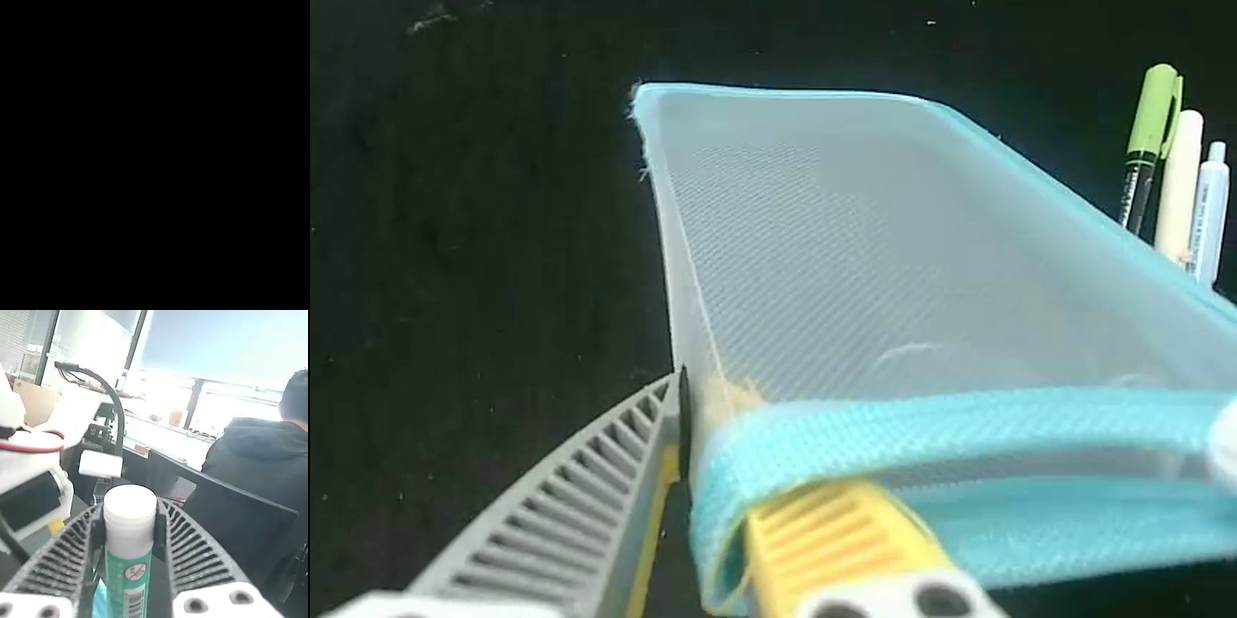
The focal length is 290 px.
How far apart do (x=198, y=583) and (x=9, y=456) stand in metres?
0.105

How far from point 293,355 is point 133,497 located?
2701 mm

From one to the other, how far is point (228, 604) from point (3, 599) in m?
0.056

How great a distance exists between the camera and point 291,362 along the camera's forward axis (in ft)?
7.894

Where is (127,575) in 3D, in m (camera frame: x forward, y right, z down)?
(0.131, -0.012, 0.050)

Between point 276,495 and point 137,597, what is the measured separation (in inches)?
27.10

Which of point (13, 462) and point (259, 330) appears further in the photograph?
point (259, 330)

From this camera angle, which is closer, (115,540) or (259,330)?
(115,540)

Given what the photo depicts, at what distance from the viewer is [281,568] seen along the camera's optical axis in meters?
0.753

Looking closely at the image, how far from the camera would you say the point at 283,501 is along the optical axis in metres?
0.742

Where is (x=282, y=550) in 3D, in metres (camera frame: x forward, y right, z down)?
(0.726, 0.314, 0.211)

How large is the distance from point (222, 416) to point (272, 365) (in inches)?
23.73

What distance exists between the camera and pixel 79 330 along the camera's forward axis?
3.313 metres

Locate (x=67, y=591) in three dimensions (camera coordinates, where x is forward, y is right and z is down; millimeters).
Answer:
(80, -24, 35)

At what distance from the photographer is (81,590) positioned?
0.082 metres

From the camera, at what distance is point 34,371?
10.650ft

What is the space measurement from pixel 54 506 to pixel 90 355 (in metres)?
3.618

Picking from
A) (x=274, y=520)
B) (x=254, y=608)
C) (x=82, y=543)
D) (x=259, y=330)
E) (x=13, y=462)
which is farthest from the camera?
(x=259, y=330)

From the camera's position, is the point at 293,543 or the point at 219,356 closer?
the point at 293,543

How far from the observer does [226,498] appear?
74.1 cm

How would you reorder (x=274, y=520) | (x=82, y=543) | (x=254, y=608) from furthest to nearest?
(x=274, y=520) > (x=82, y=543) > (x=254, y=608)

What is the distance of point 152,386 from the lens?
11.179 ft

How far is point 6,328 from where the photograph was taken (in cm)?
302.5
